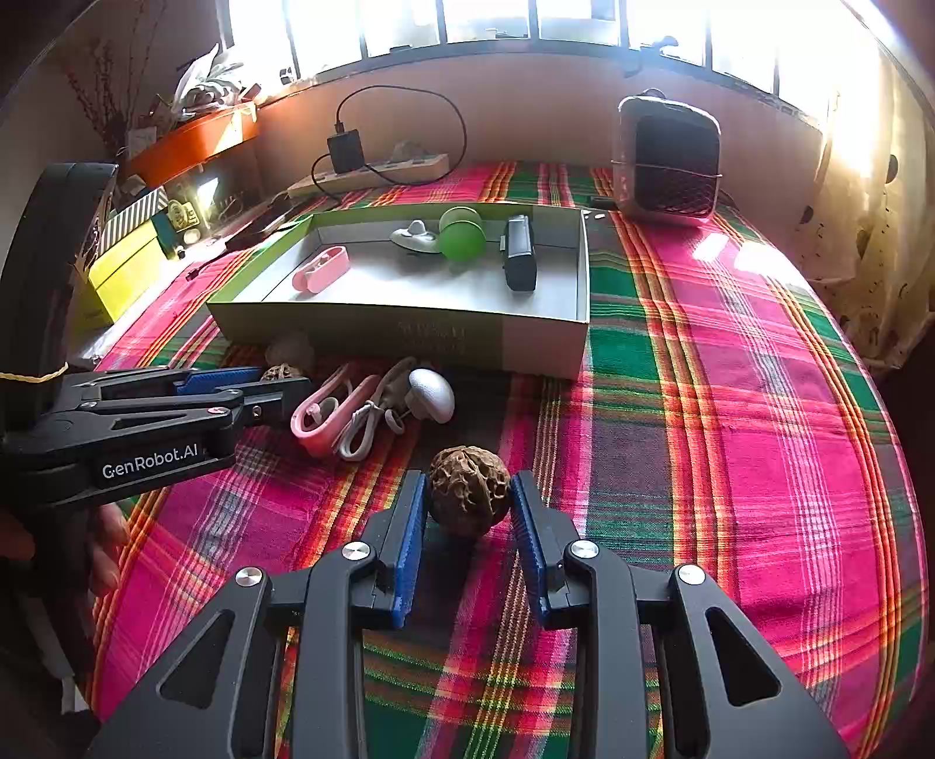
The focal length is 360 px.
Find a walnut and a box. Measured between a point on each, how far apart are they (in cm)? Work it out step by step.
Walnut: pixel (468, 498), depth ≈ 10.6 cm
Box: pixel (543, 345), depth ≈ 15.8 cm
Gap across the image ≈ 6.3 cm
Depth gap = 15.8 - 10.6 = 5.2 cm
Straight-line distance = √(gap across the image² + depth gap²) = √(6.3² + 5.2²) = 8.2 cm
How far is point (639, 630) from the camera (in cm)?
4.9
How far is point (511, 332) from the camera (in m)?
0.157
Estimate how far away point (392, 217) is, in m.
0.276
